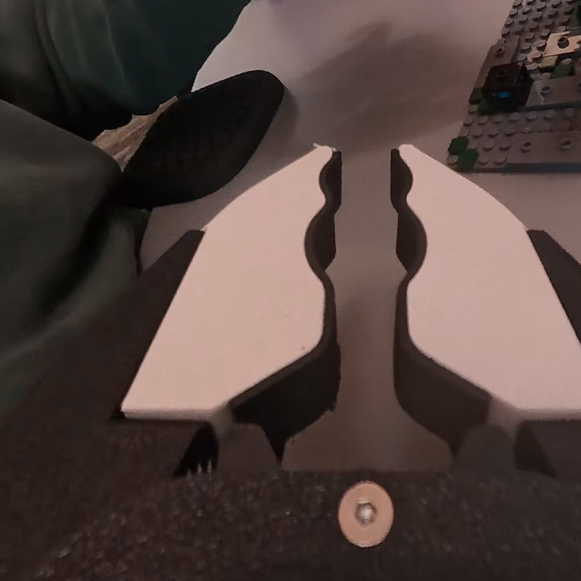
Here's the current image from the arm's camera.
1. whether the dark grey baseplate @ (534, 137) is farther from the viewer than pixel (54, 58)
No
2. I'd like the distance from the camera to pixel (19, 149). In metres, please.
0.324 m
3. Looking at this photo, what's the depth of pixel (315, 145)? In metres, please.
0.297 m
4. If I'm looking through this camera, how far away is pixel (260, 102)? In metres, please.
0.345 m
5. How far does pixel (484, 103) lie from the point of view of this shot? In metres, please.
0.205 m
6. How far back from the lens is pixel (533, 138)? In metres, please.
0.177 m
